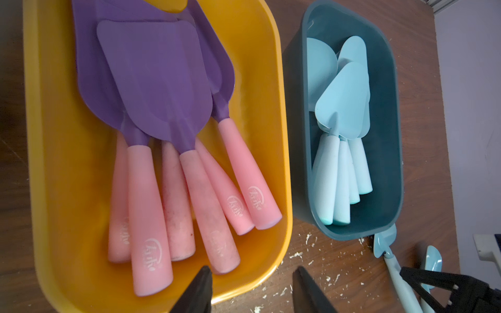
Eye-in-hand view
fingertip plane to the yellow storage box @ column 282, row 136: 0.09 meters
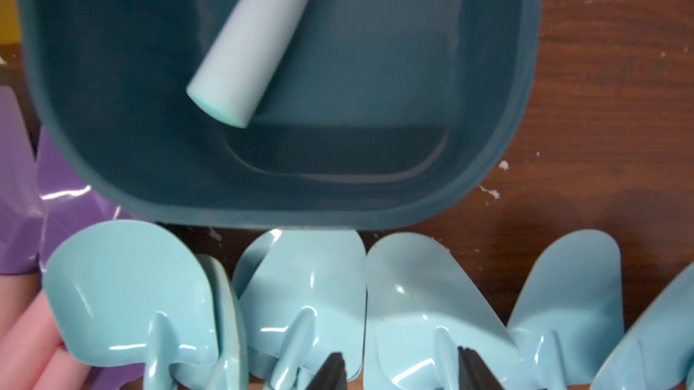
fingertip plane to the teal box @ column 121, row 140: 0.06 meters
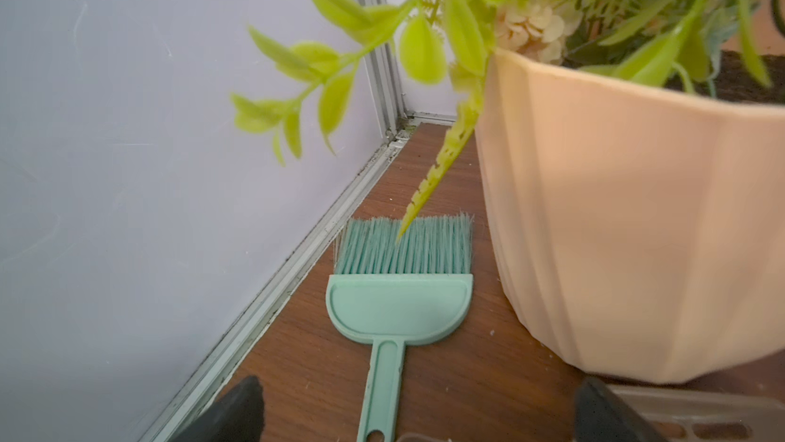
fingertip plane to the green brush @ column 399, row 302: 0.13 meters
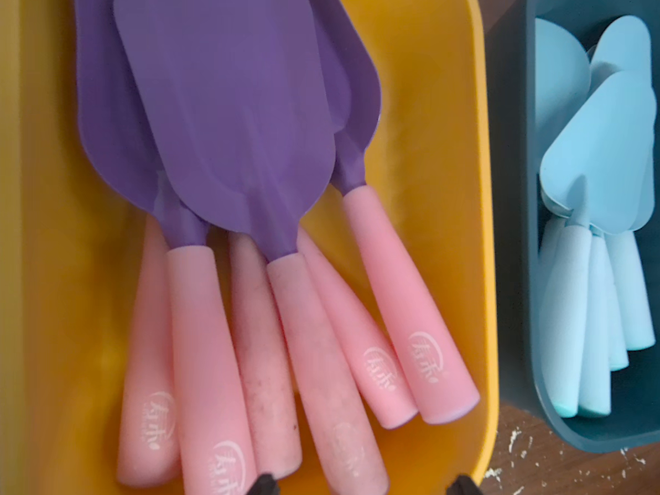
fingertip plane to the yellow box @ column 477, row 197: 0.10 meters
